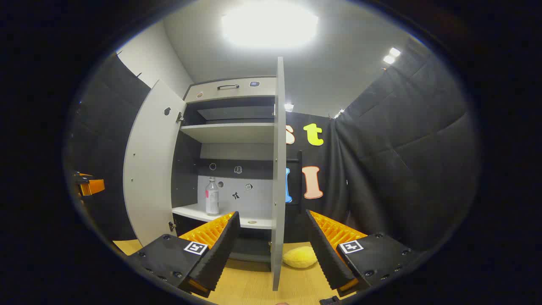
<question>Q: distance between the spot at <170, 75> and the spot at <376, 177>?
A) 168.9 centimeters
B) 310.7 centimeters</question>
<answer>B</answer>
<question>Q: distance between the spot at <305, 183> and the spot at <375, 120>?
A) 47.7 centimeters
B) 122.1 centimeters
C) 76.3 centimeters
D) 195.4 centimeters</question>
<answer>C</answer>
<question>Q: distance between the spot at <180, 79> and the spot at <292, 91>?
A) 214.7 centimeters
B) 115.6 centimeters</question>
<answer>A</answer>
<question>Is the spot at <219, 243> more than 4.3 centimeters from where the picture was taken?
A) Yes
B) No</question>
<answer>A</answer>
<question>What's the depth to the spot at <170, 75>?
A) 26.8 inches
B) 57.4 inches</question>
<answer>B</answer>
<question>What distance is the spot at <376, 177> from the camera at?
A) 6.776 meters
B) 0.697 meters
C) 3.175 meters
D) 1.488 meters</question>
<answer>B</answer>
